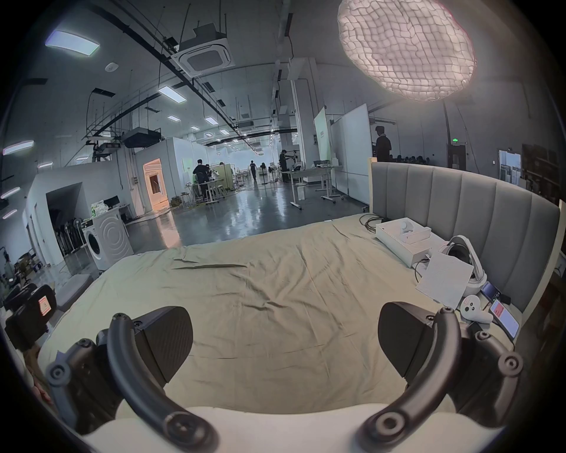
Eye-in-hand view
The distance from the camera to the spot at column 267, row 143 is 6.50 m.
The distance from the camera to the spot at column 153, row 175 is 5.85 m.
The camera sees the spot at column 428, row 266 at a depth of 0.42 m.
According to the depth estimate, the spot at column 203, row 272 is 0.67 m from the camera.
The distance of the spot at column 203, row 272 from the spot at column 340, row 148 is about 3.79 m.
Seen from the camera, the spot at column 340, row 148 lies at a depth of 3.43 m.
